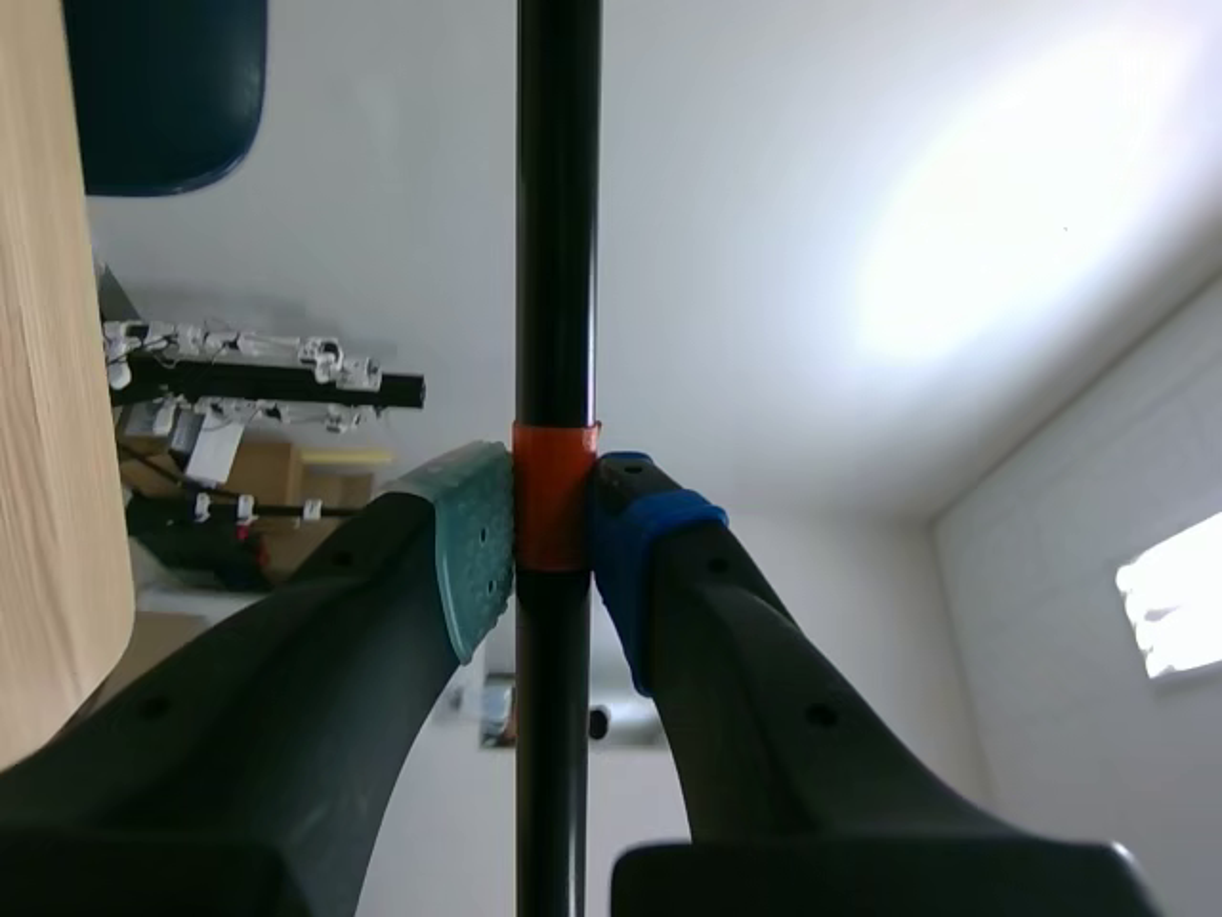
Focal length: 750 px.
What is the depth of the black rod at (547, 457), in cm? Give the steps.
Real size ≈ 1.2 cm
Edges: (512, 457), (592, 458)
Size in pixels = √((592 − 512)² + (458 − 457)²) = 80 px
Distance = focal length × real size ÷ size in pixels = 750 × 1.2 ÷ 80 = 11.2 cm
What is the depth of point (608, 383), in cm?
201.3
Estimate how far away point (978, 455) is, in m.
2.452
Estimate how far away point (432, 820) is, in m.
2.142
